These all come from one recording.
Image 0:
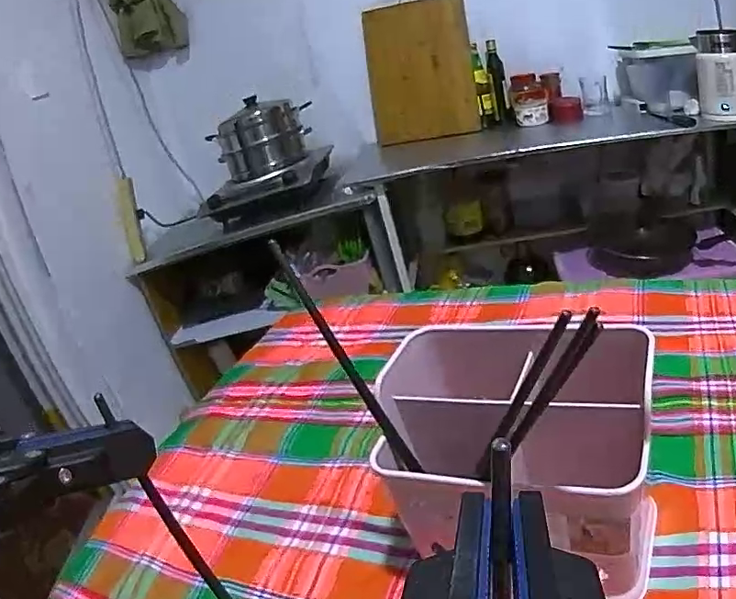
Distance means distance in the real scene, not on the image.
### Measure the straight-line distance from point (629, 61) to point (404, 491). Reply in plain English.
1.54m

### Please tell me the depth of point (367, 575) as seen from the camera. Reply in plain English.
Its depth is about 0.36m.

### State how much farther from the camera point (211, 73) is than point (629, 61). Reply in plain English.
Point (211, 73) is farther by 0.33m.

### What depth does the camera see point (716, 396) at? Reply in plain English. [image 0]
0.38m or so.

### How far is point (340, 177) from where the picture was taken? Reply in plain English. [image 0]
About 1.55m from the camera.

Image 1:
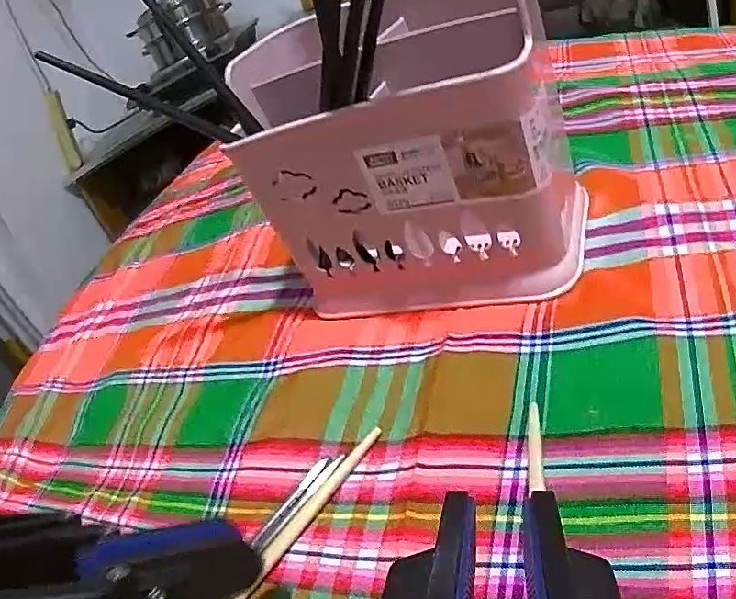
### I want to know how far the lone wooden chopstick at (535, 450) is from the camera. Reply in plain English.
That's 0.19m.

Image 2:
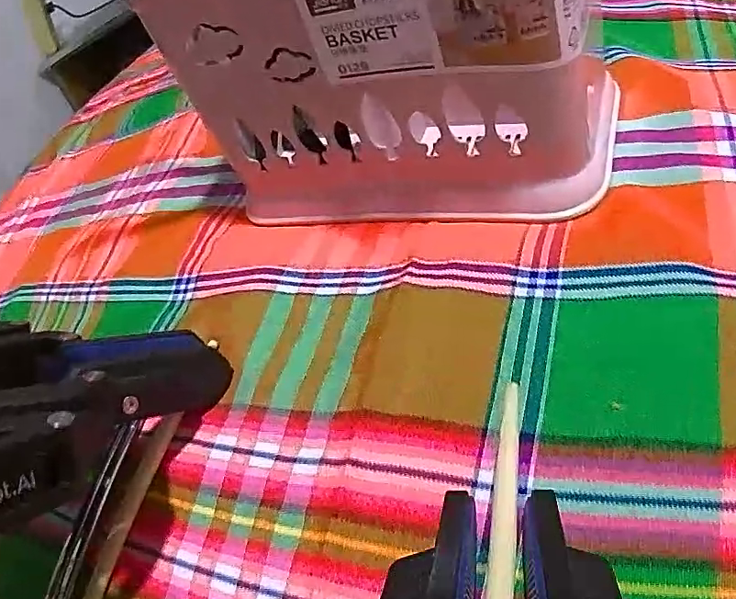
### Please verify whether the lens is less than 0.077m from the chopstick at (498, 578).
no

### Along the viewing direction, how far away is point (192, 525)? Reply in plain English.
The camera is 0.15m from point (192, 525).

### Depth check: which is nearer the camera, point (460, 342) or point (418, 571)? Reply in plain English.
point (418, 571)

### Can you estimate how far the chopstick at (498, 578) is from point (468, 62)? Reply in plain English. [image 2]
~0.13m

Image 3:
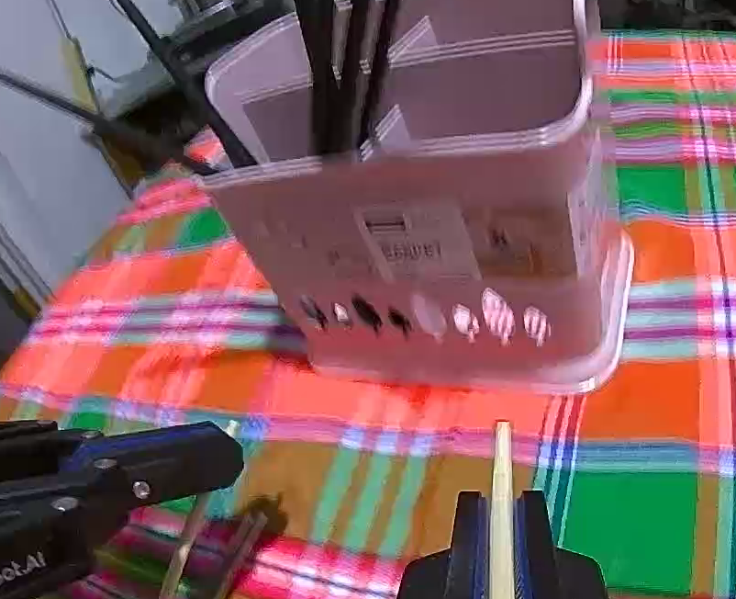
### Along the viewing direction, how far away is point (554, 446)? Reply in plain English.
It's roughly 0.19m from the lens.

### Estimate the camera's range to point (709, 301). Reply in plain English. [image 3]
It's roughly 0.20m from the lens.

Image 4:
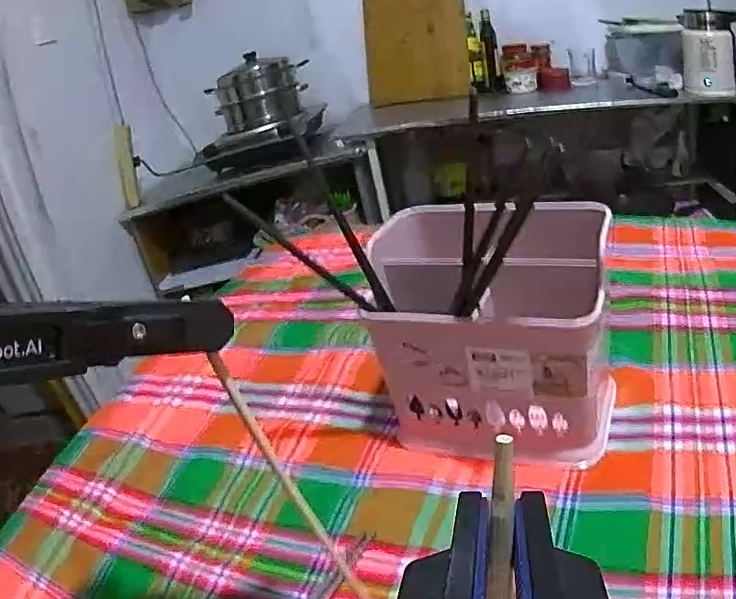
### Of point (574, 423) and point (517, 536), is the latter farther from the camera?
no

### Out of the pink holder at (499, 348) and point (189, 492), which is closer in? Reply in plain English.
It's the pink holder at (499, 348).

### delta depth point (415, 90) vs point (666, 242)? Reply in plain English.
About 1.12m.

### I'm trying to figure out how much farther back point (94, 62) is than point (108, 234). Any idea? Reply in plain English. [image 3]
Estimated 0.88m.

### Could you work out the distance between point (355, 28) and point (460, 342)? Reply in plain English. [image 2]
It's about 0.09m.

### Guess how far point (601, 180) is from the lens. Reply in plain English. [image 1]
About 0.30m.

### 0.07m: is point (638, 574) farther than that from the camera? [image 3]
yes

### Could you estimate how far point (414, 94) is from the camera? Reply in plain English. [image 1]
It's roughly 0.20m from the lens.

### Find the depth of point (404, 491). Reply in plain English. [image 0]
I'd say 0.29m.

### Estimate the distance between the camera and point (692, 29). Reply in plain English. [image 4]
1.16m or so.

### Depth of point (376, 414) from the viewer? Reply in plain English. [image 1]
The depth is 0.24m.

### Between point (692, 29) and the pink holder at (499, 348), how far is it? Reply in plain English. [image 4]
It's about 1.34m.

